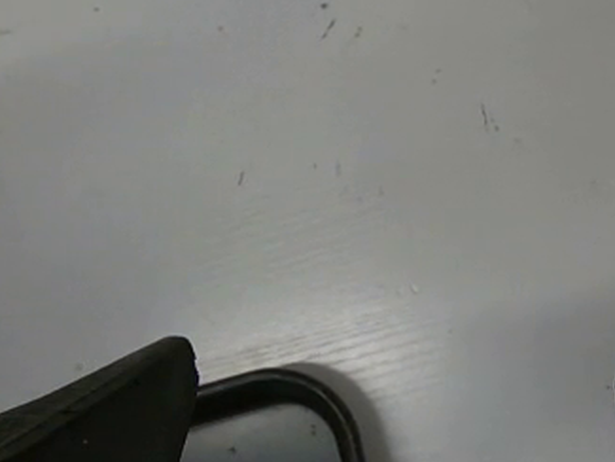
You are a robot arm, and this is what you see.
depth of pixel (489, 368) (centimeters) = 31.1
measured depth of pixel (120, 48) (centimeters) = 38.4
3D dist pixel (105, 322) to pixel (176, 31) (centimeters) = 14.3
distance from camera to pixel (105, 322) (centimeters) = 36.7
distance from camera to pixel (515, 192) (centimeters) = 31.7
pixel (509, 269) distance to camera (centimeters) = 31.3
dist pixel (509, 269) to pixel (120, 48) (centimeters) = 21.8
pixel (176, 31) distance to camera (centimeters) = 37.6
